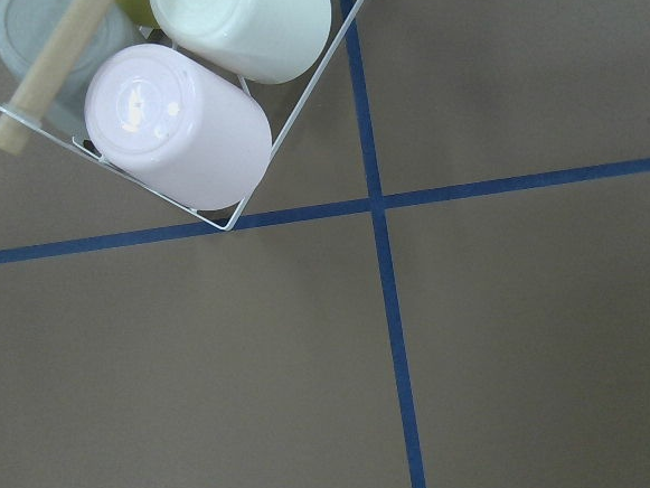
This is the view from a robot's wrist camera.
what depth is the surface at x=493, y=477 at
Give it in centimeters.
Estimated at 37cm.
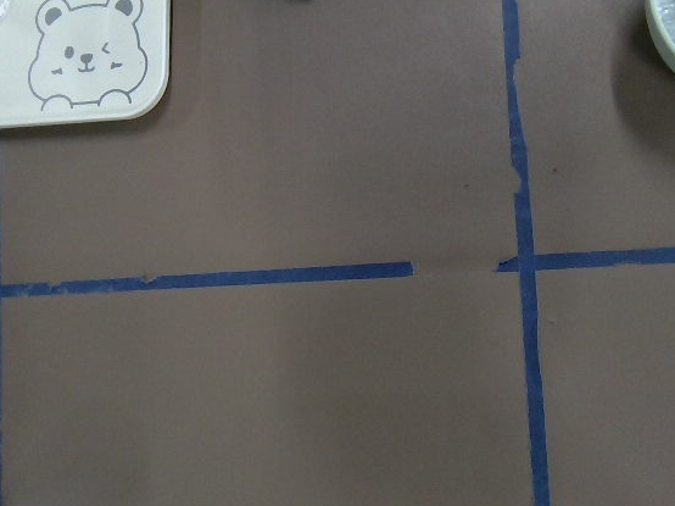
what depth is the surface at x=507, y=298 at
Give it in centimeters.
Estimated at 36cm.
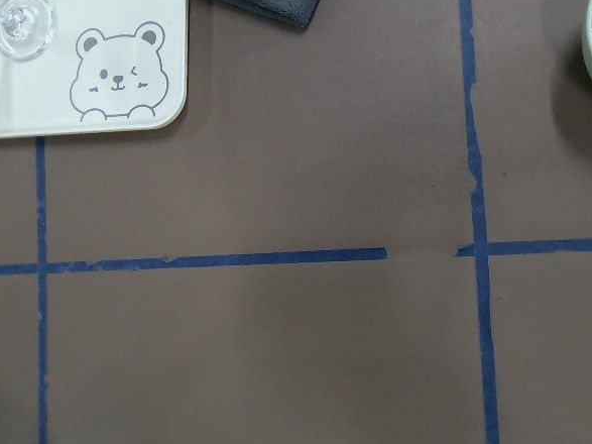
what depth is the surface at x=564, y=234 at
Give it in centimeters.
Estimated at 35cm.
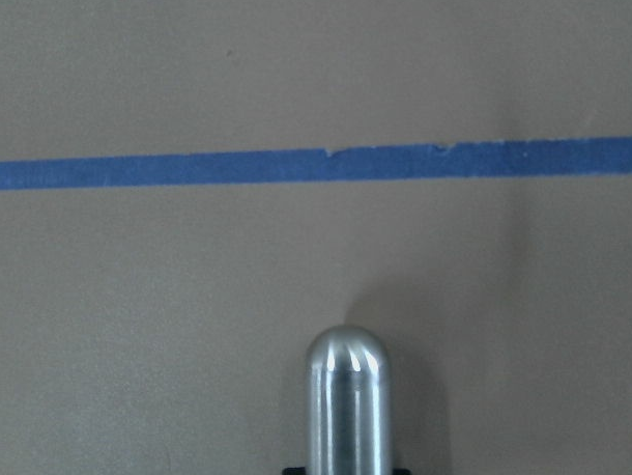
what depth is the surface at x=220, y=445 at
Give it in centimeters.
Estimated at 17cm.
